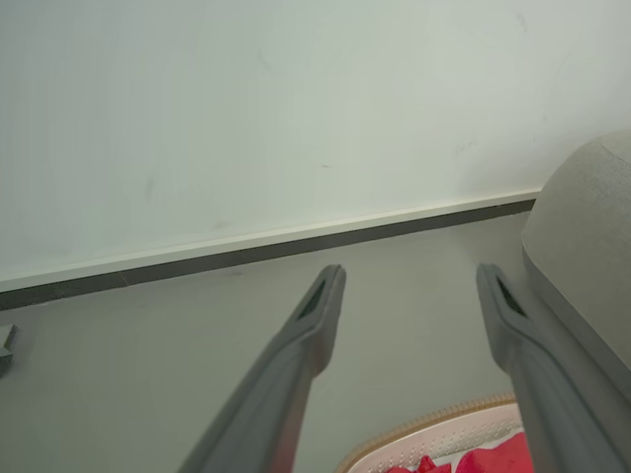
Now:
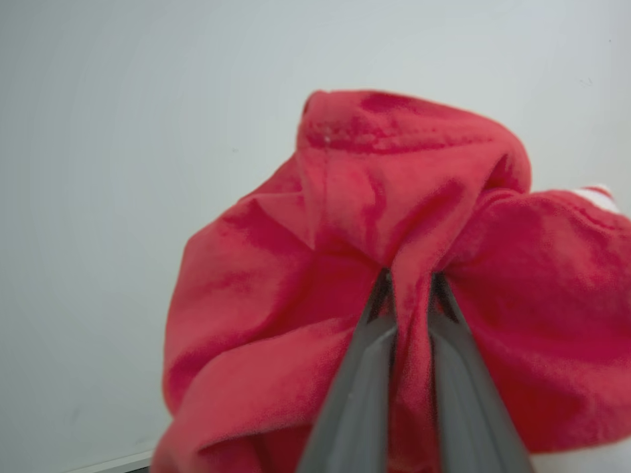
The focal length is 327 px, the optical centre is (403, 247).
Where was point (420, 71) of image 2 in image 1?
out of view
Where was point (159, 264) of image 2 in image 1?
[198, 7]
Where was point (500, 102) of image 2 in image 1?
out of view
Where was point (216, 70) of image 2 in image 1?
out of view
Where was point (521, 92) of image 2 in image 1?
out of view
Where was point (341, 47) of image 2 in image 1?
out of view
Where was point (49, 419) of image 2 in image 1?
[123, 196]
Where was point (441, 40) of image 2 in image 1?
out of view
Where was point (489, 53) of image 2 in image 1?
out of view
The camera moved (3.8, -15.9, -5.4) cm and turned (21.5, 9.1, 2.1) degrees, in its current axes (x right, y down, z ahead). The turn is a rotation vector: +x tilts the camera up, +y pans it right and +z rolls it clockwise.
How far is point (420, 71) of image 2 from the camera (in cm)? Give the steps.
Same point in image 1: out of view, so can't triangulate
Depth ≈ 57.3 cm
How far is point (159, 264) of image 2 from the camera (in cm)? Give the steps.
Same point in image 1: (198, 7)
Lens distortion: too large to triangulate
Depth ≈ 48.0 cm
